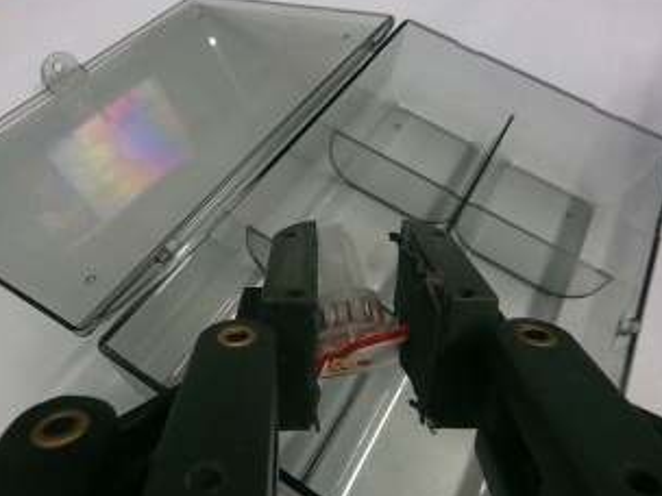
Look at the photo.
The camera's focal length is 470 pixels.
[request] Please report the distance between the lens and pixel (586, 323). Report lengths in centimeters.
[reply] 17.6 cm
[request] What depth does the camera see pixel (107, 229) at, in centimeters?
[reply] 18.1 cm
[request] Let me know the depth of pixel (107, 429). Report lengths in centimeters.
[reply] 5.7 cm
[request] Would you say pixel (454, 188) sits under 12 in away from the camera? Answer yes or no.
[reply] yes
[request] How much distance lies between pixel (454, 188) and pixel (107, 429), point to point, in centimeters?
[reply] 18.4 cm
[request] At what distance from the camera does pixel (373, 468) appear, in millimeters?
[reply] 148 mm
